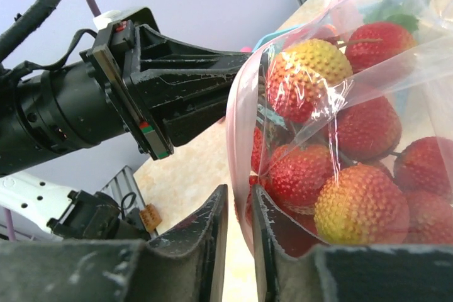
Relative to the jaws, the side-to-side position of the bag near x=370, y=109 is six centimetres to the right.
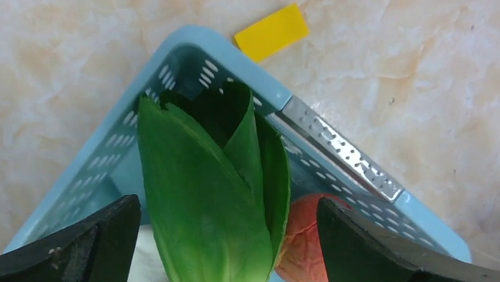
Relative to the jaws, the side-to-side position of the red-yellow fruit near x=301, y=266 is five centimetres to the right.
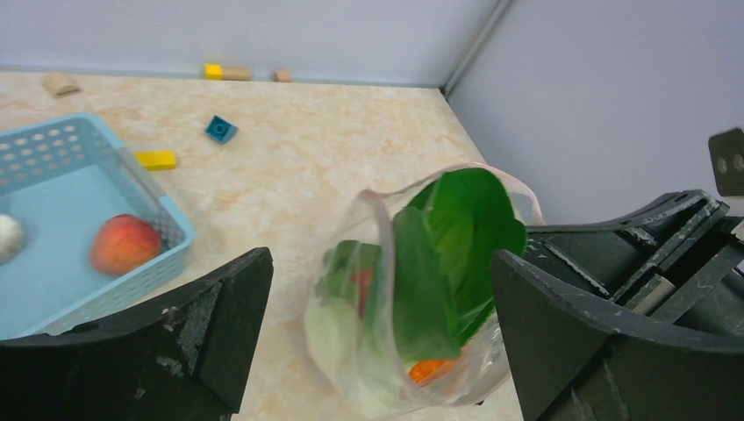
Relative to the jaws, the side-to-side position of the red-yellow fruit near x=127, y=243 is twenty-six centimetres to the left.
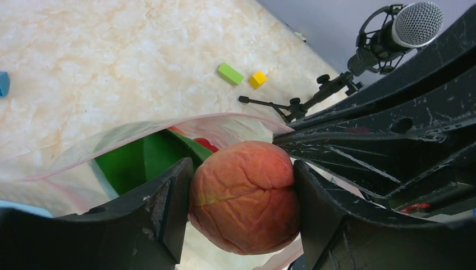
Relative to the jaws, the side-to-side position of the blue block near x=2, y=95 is thirty-seven centimetres to the left.
